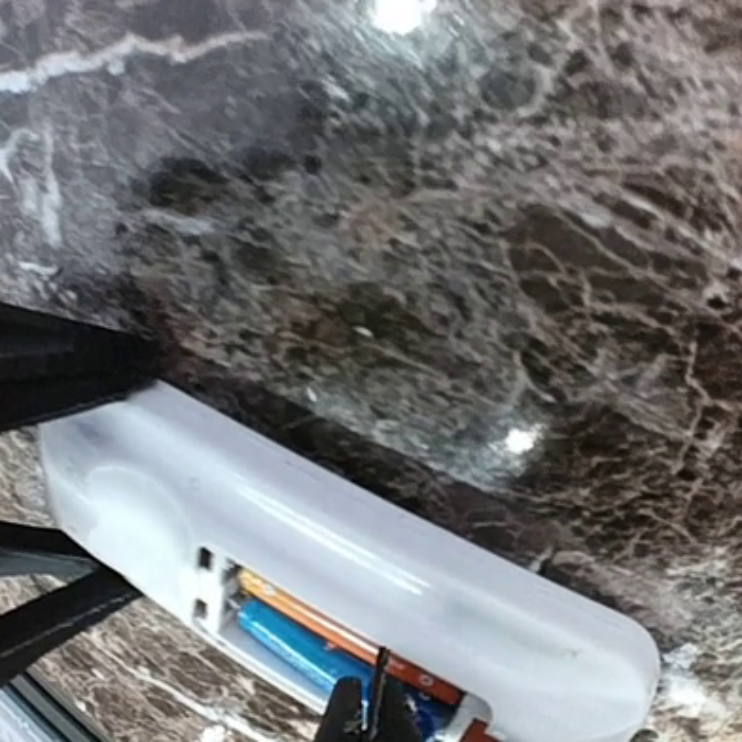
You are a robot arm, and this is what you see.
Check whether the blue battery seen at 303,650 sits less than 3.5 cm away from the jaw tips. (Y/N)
Y
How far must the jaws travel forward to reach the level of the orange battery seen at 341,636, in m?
0.01 m
